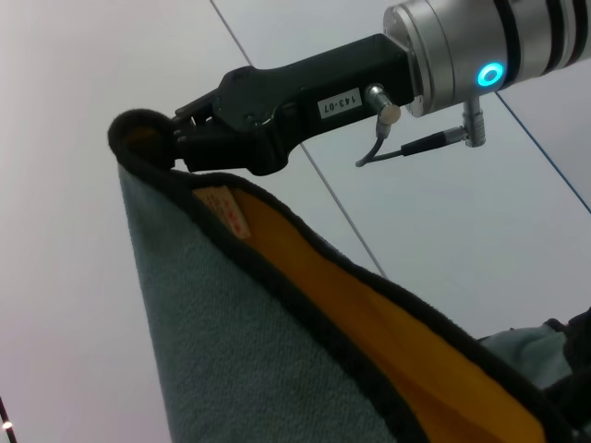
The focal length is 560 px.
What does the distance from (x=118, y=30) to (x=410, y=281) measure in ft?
1.37

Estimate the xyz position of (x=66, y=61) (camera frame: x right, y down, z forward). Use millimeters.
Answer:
(-229, -167, 584)

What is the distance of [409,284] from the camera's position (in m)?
0.57

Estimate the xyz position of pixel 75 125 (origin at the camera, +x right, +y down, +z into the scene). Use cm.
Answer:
(-20.7, -9.6, 54.9)

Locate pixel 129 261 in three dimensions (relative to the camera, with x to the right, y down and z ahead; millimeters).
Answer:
(-140, 33, 495)

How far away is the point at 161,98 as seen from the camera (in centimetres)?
59.7

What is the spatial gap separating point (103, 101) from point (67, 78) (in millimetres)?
42

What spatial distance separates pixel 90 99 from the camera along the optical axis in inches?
22.43

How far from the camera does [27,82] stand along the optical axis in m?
0.56

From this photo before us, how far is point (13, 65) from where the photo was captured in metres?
0.56

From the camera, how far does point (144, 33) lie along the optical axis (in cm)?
63.5

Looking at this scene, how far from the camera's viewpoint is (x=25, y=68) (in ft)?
1.85

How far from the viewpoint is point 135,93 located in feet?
1.94

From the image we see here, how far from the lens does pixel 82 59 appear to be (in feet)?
1.94
